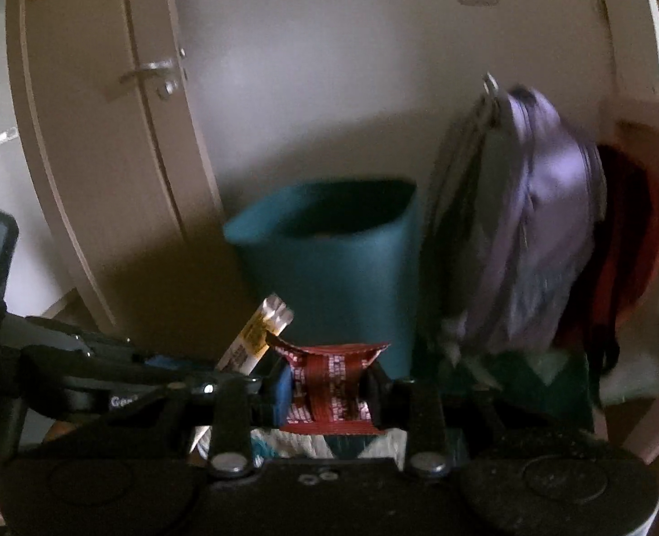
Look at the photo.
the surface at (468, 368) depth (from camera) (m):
0.476
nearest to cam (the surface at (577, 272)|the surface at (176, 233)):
surface at (577, 272)
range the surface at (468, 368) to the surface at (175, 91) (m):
0.840
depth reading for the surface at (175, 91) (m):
0.669
